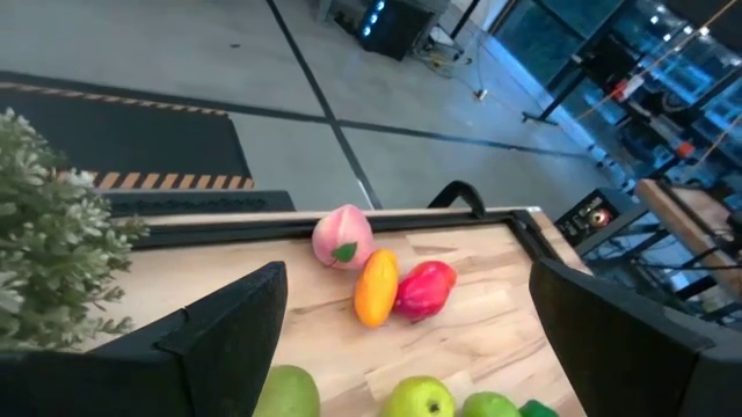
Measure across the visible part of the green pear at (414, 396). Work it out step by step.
True span ≈ 6.3 cm
Endpoints: (388, 396), (451, 396)
Span in the image = 451 - 388 = 63 px
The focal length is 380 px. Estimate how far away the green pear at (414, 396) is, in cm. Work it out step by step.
Depth = focal length × true span / span in the image = 380 × 6.3 / 63 = 38.0 cm
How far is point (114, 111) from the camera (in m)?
1.598
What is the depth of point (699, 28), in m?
3.510
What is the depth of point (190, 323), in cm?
6.8
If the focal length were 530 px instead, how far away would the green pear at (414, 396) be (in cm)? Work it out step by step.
Depth = focal length × true span / span in the image = 530 × 6.3 / 63 = 53.0 cm
